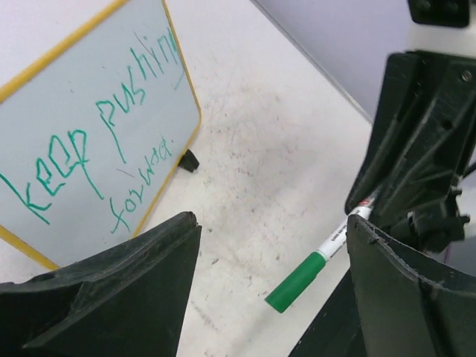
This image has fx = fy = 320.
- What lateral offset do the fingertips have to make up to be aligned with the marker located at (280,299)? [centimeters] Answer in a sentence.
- The horizontal offset in the image from the tool tip to the marker located at (280,299) is 0.5 cm to the right.
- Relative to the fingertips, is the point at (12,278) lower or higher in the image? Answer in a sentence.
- The point at (12,278) is lower in the image.
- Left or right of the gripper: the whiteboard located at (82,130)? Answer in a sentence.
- Relative to the end effector, the whiteboard located at (82,130) falls on the left.
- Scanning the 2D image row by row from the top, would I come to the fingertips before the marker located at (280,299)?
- Yes.
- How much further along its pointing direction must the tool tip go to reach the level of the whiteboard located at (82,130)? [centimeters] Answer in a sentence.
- In the pointing direction, the distance still to close between the jaws and the whiteboard located at (82,130) is 13.7 cm.
